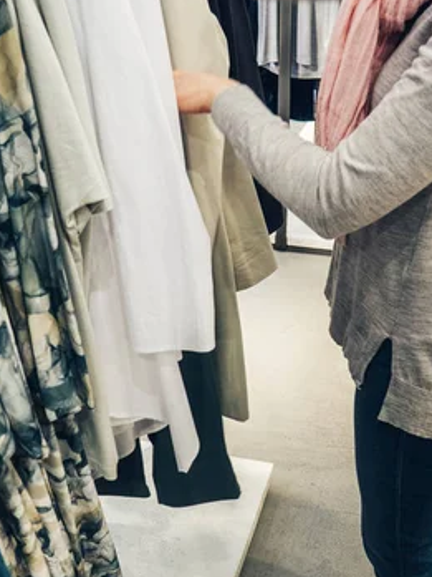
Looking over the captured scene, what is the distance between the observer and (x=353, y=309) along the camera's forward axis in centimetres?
100

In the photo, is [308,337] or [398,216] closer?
[398,216]

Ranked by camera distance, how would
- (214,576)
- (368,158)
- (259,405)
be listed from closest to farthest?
(368,158)
(214,576)
(259,405)

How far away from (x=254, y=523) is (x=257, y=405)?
597 mm

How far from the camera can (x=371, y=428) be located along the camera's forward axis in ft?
3.33

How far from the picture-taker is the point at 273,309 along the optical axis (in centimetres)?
278

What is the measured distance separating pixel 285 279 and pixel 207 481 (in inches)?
69.9

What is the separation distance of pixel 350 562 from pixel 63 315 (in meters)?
1.19

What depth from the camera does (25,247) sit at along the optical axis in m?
0.77

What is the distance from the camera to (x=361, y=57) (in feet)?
2.76

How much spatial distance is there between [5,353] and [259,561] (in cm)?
119

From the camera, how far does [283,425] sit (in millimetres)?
2167

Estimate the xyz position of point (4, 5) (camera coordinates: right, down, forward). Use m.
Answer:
(-0.19, -0.25, 0.66)

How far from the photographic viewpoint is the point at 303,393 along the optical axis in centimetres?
230

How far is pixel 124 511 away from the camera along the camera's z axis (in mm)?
1726

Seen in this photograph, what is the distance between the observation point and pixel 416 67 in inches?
28.7

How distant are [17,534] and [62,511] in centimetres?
8

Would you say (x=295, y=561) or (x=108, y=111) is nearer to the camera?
(x=108, y=111)

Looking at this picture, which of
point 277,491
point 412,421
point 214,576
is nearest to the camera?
point 412,421

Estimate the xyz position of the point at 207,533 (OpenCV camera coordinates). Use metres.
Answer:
(-0.02, 0.56, 1.66)

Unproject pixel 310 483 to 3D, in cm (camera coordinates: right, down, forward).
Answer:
(25, 52, 194)

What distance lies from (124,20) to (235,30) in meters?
0.57

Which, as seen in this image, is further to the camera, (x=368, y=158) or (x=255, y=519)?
(x=255, y=519)
